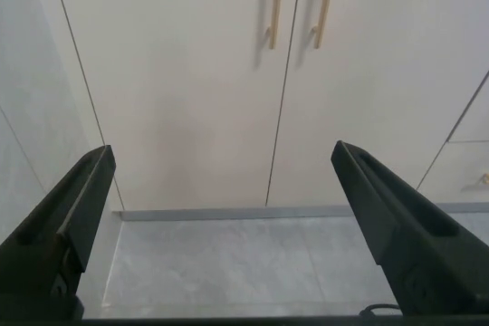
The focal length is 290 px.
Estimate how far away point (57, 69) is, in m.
0.554
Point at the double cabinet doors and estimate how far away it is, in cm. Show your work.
Pixel: (294, 100)
Opposite edges: (94, 105), (465, 105)
Size in the image = 465 - 94 = 371 px
Real size ≈ 84.1 cm
Distance from the camera = focal length × real size / size in the image = 290 × 84.1 / 371 = 65.7 cm
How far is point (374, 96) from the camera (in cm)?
64.0
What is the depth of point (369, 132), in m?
0.704
